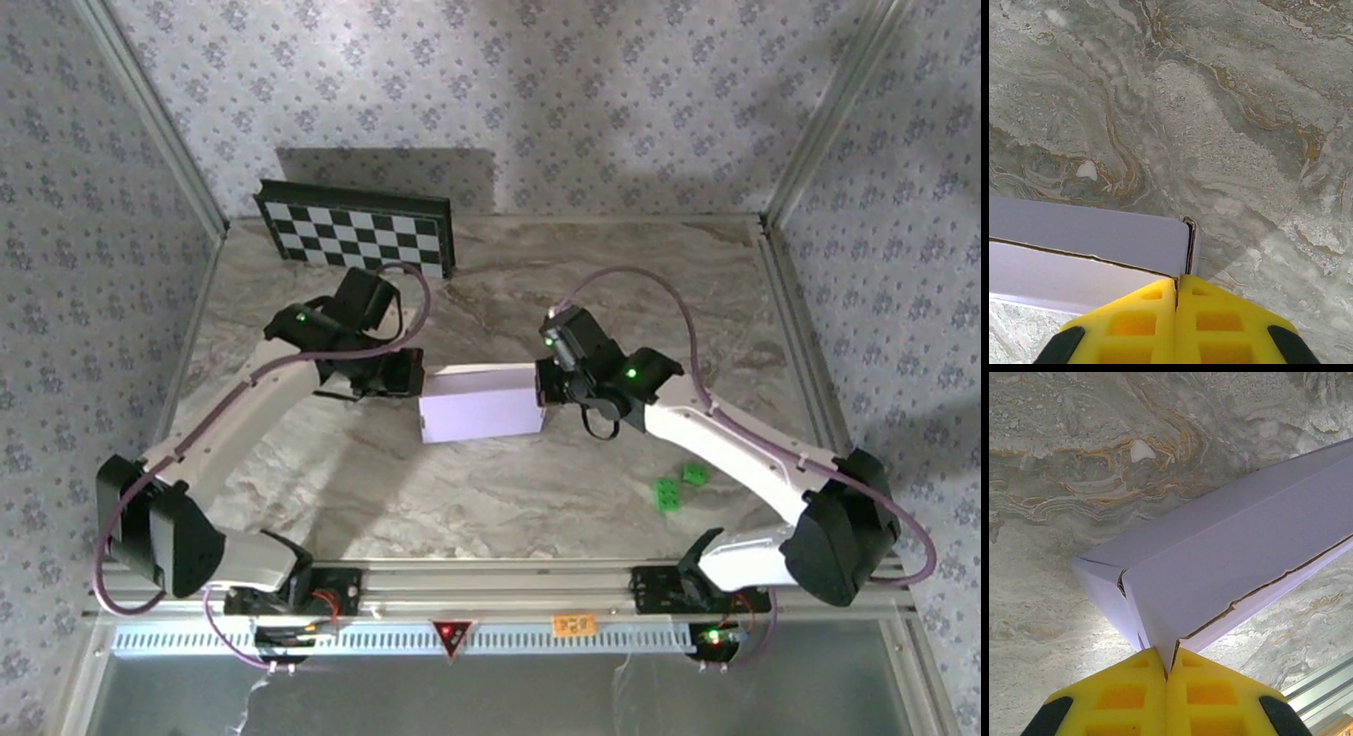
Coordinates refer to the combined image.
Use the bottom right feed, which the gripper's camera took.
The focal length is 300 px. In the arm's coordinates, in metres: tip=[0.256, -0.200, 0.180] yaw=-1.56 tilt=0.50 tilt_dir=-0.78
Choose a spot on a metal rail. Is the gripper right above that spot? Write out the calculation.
Metal rail: at (1350, 678)
Where the gripper would land: (1091, 577)
Offset right in the picture ~ 0.330 m
Offset up in the picture ~ -0.160 m
Picture right, in the arm's axes = (cos(yaw), sin(yaw)) = (cos(-1.56), sin(-1.56)) = (0.011, -1.000)
Picture up, in the arm's axes = (-sin(yaw), cos(yaw)) = (1.000, 0.011)
Move = offset right * picture right + offset up * picture up = 0.330 * (0.011, -1.000) + (-0.160) * (1.000, 0.011) = (-0.156, -0.332) m
New position = tip + move = (0.256, -0.200) + (-0.156, -0.332) = (0.100, -0.532) m
Length of the move = sqrt((-0.156)**2 + (-0.332)**2) = 0.367 m
Lined up (within 0.02 m)? 0.367 >= 0.02, so no
